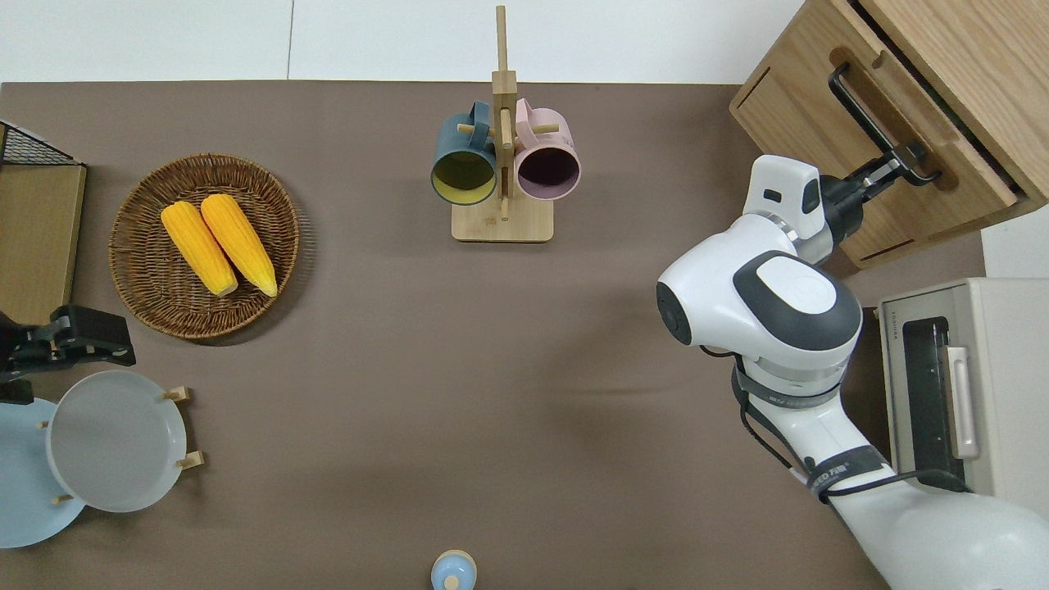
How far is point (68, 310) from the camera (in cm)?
43.3
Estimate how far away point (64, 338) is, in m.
0.425
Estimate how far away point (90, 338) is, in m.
0.440
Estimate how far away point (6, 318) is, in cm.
40.9
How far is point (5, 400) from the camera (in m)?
0.483
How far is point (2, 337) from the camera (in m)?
0.400
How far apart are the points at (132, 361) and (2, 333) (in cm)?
12.4
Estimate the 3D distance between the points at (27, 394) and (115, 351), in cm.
10.3
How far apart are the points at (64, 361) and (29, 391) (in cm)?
10.5
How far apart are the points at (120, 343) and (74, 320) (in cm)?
4.3
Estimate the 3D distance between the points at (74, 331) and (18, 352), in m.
0.039
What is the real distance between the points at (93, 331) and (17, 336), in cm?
4.4
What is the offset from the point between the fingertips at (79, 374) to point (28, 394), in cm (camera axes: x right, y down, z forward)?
-3.8, 1.7, -1.0
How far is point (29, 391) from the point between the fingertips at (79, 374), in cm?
4.3
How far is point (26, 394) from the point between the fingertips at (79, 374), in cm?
4.3
